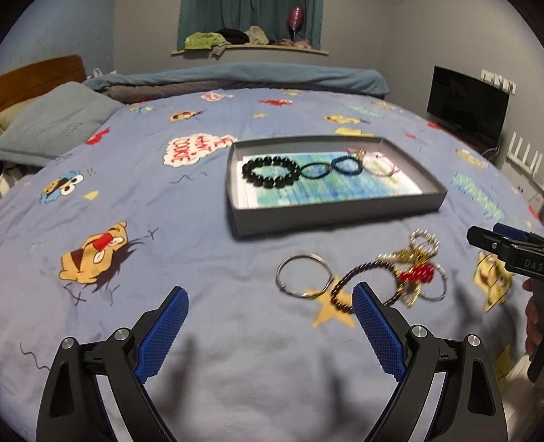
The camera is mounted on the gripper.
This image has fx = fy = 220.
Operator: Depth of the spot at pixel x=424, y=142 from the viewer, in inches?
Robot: 20.2 inches.
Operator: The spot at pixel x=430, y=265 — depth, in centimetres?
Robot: 18.4 centimetres.
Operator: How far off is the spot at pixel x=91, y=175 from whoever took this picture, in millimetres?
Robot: 320 millimetres.
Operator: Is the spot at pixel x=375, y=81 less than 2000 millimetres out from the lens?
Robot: Yes.
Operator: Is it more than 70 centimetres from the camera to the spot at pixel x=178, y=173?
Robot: No.
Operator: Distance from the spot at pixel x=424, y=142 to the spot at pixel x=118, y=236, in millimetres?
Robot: 747 millimetres.
